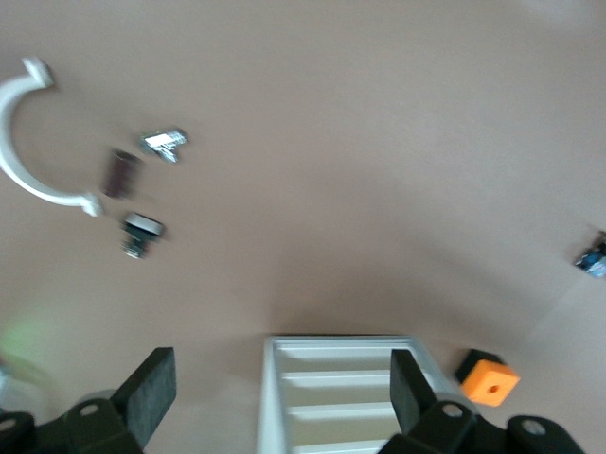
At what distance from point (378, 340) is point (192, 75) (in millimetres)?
537

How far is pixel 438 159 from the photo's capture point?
1.868 ft

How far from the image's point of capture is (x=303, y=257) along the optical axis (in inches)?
23.93

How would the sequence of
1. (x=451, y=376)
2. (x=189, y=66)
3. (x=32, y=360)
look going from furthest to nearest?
(x=451, y=376) > (x=32, y=360) > (x=189, y=66)

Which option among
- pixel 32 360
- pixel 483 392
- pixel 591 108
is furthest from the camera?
pixel 483 392

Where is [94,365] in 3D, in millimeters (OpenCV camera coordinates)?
(-372, 237, 639)

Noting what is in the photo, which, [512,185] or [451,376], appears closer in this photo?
[512,185]

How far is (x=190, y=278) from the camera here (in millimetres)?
597

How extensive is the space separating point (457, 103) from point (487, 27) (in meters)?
0.103

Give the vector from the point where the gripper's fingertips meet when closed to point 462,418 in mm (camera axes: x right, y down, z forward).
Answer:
(54, -10, -62)

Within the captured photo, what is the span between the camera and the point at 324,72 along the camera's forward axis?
499 mm

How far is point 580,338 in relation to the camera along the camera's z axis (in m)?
0.771

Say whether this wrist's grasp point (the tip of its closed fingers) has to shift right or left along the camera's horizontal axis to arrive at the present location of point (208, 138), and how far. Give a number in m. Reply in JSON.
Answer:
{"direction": "left", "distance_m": 0.126}

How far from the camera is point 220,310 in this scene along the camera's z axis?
628mm

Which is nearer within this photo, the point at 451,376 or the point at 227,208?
the point at 227,208

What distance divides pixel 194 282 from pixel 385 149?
1.211 ft

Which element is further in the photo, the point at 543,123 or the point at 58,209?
the point at 543,123

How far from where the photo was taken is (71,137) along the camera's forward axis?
49.0 cm

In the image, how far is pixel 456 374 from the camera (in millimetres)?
761

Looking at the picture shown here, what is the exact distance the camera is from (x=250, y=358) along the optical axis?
0.677 meters

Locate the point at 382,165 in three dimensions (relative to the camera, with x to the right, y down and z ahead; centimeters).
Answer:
(11.6, -10.1, 56.1)

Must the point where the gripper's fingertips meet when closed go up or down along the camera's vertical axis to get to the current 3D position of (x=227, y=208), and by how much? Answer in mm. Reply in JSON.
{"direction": "up", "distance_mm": 96}

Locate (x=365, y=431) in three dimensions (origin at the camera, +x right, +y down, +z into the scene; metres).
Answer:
(0.090, 0.303, 0.549)

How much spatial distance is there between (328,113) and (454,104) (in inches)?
7.50

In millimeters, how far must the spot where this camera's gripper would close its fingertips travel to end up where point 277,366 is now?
453

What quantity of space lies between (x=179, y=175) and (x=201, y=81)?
0.437 ft

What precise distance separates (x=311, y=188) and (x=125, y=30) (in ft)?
1.040
